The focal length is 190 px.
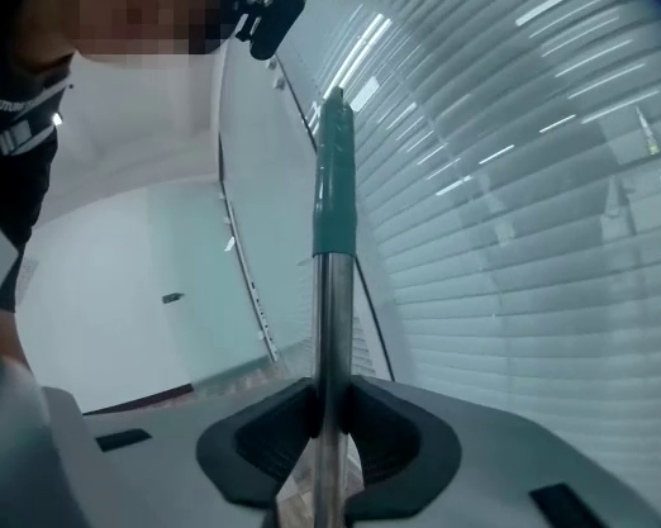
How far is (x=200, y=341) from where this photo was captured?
156.7cm

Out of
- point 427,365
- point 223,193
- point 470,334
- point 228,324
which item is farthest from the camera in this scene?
point 223,193

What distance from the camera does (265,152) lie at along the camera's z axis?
0.495 metres

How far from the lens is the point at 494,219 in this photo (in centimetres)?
12.0

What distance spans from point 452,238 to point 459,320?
8.2cm

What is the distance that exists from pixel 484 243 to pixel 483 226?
14 millimetres

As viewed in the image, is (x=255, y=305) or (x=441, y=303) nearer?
(x=441, y=303)

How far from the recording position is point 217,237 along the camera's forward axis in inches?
76.10

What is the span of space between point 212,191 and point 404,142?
247.5 cm

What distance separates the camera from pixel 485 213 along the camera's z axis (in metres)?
0.125

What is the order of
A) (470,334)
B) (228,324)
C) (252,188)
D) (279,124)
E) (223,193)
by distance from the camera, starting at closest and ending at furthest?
(470,334) → (279,124) → (252,188) → (228,324) → (223,193)

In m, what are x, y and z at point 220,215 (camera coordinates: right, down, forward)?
(-1.239, -0.563, 2.009)

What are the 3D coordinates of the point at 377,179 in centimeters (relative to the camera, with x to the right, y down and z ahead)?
(5.4, -9.9, 21.1)

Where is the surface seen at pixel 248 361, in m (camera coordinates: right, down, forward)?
(-0.851, 0.989, 1.738)

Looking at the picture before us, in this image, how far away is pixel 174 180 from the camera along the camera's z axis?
72.07 inches

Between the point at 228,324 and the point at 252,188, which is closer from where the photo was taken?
the point at 252,188

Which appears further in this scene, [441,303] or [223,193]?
[223,193]

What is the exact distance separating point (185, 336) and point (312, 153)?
200.6 centimetres

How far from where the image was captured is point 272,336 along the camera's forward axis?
1086 millimetres

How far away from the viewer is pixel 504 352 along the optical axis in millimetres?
125

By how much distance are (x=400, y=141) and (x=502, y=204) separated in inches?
4.50

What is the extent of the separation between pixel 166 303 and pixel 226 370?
877 mm

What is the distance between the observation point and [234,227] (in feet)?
6.547
